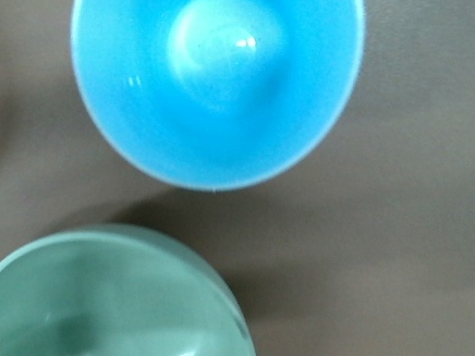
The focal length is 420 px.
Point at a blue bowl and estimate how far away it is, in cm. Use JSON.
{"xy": [217, 74], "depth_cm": 18.4}
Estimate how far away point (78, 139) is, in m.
0.212
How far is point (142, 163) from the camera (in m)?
0.130
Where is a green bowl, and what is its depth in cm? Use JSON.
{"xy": [124, 330], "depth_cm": 23.5}
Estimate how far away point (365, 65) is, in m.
0.181
